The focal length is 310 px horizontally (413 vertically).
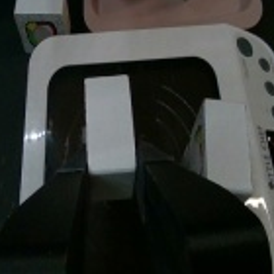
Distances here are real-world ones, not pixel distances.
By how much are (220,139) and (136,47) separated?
8.0 cm

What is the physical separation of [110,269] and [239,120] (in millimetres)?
87

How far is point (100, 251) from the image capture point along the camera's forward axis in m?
0.167

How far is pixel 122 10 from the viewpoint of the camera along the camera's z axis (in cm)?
24.8

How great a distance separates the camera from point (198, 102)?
0.195 m

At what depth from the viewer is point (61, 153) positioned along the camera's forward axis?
181mm

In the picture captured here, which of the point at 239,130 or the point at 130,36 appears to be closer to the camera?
the point at 239,130

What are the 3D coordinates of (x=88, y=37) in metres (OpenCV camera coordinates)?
(-0.032, -0.050, 0.203)

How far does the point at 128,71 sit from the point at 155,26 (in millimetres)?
61

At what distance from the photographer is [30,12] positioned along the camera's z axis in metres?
0.203

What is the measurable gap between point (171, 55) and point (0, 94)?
12.9 cm

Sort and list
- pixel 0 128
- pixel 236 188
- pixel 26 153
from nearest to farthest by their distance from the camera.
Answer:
1. pixel 236 188
2. pixel 26 153
3. pixel 0 128

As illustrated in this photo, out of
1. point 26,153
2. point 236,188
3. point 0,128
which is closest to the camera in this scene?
point 236,188

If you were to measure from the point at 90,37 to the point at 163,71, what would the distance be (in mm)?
51

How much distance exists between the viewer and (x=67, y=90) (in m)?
0.193

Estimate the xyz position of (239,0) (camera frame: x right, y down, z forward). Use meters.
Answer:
(0.084, -0.084, 0.257)

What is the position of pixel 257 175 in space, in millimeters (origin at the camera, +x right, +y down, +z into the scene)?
(68, 16, 183)

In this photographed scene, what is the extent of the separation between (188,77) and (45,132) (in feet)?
0.309

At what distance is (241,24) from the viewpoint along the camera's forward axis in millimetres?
243

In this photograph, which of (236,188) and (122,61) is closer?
(236,188)

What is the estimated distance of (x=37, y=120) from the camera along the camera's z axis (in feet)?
0.606

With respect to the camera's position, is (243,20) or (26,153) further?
(243,20)

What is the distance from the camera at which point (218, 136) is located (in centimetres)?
15.1
